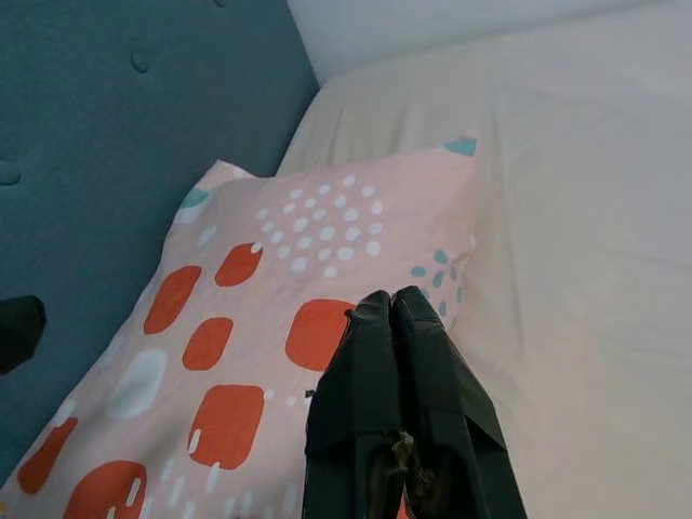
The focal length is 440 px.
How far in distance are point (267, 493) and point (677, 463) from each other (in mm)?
289

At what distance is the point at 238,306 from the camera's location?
355mm

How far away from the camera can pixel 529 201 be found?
51.7 centimetres

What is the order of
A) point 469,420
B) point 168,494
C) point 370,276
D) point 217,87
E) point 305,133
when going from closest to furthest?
point 469,420
point 168,494
point 370,276
point 217,87
point 305,133

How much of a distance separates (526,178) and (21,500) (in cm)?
58.8

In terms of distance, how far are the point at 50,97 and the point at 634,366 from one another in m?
0.572

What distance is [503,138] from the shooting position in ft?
2.006

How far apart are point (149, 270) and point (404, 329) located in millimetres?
482

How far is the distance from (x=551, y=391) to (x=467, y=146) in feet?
0.794

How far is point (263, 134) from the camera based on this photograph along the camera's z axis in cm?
74.9

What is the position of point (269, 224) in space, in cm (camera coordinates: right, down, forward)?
(-6.8, -2.6, 40.5)

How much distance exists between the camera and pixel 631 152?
20.31 inches

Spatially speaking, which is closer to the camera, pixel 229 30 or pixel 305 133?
pixel 229 30

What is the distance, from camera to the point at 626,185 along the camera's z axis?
1.594ft

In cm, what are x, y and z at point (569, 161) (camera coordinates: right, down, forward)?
(28.0, -11.2, 53.8)

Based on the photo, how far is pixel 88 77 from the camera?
445mm

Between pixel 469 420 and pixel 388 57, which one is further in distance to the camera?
pixel 388 57

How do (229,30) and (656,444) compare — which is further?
(229,30)

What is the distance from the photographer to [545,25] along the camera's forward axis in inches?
31.54

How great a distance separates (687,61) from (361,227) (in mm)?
560

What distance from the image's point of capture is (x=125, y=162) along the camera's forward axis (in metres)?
0.482

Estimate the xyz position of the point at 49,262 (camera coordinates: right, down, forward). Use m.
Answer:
(-0.270, 0.009, 0.400)

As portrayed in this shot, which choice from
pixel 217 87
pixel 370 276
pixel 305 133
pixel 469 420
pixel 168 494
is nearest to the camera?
pixel 469 420
